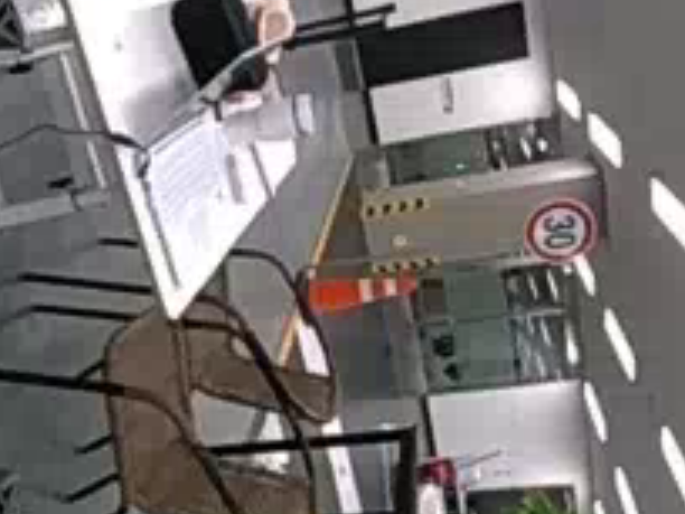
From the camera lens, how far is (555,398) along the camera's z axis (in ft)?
34.395

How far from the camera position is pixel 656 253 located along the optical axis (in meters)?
6.398

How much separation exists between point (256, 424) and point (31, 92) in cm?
220.4

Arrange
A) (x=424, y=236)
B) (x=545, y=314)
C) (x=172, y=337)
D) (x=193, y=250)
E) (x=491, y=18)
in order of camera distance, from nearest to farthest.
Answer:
(x=193, y=250), (x=172, y=337), (x=424, y=236), (x=491, y=18), (x=545, y=314)

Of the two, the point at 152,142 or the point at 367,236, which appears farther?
the point at 367,236

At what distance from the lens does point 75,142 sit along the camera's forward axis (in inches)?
91.40

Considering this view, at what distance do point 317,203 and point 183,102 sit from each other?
212.16 inches

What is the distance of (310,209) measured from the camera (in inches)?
257.20

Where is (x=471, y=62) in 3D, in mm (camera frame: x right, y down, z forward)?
(1681, -2571, 9713)

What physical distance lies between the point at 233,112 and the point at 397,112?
28.434 ft

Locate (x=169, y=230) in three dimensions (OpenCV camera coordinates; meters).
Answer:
(-0.287, -0.045, 1.186)

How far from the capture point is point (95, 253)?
235.2 centimetres

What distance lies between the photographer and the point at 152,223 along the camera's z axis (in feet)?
3.727

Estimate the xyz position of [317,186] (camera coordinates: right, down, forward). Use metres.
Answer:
(-0.251, -0.670, 6.897)

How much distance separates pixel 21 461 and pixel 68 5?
1.279 meters

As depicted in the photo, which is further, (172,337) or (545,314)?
(545,314)

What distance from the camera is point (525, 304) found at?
429.73 inches

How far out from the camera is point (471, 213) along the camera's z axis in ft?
27.422

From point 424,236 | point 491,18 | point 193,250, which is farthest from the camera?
point 491,18

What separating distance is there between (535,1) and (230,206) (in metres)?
8.849

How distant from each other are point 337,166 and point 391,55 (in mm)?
2459

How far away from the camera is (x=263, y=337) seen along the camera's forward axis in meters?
4.303

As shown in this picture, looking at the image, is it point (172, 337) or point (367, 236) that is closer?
point (172, 337)
